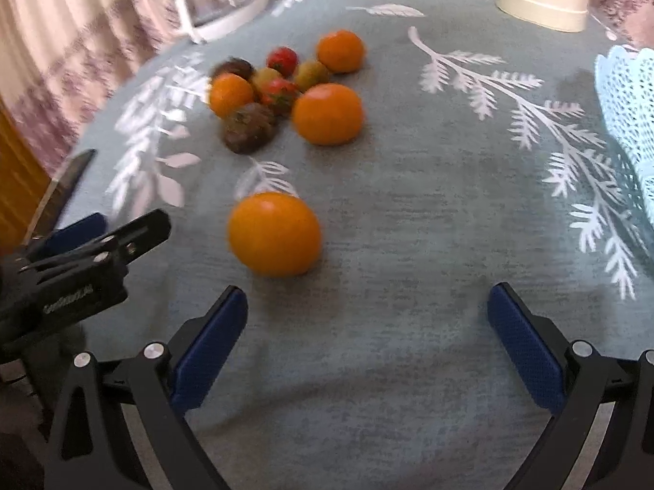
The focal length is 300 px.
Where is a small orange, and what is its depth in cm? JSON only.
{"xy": [327, 115], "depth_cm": 15.9}
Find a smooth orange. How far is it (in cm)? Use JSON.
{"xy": [341, 50], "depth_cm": 20.6}
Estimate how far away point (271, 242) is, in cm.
11.2
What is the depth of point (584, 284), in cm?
10.3
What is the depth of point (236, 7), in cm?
36.5
